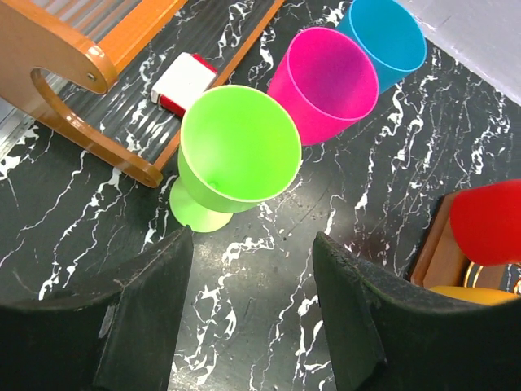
Relative to the red cup, does the gripper go toward or away from it when sliding slightly right in the camera's view?
A) away from
B) toward
B
As the wrist camera sees it, which direction, right or left, takes the gripper away from contact with the red cup?
A) left
B) right
A
